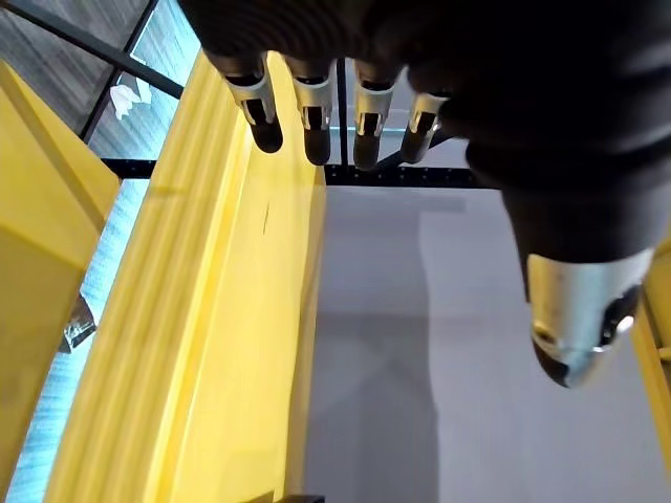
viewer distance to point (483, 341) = 65.6 centimeters
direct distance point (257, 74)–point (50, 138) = 68.0 centimeters
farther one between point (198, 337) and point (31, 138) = point (31, 138)
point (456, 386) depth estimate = 62.3 centimeters
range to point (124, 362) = 12.9 centimeters
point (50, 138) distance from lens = 56.6 centimeters
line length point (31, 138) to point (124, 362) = 63.8 centimeters
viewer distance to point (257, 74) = 10.8 centimeters
